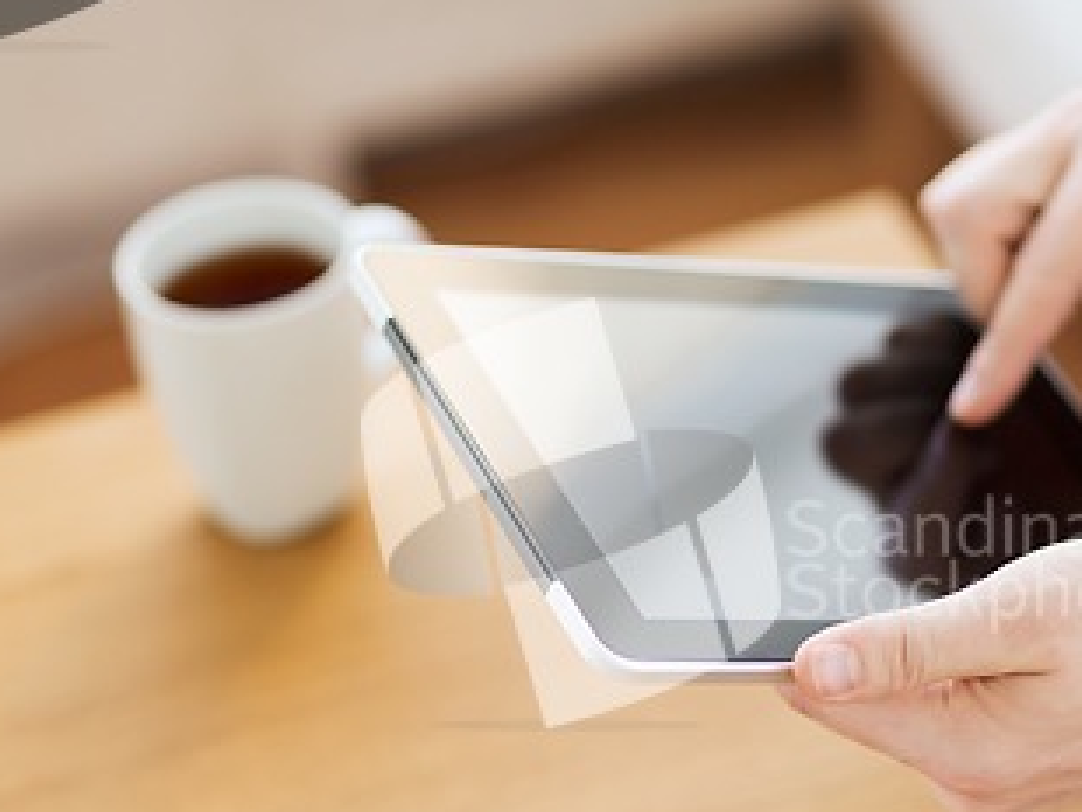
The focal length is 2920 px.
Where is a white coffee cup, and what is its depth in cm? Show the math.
Pixel: (257, 351)
Endpoints: (239, 180), (278, 540)
Apparent size = √((278 − 239)² + (540 − 180)²) = 362 px
Physical size ≈ 10.9 cm
Depth = focal length × physical size ÷ apparent size = 2920 × 10.9 ÷ 362 = 87.9 cm
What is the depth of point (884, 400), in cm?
86.2
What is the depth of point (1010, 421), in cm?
86.2
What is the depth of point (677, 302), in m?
0.85
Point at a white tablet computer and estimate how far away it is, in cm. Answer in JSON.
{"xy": [730, 442], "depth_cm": 82.1}
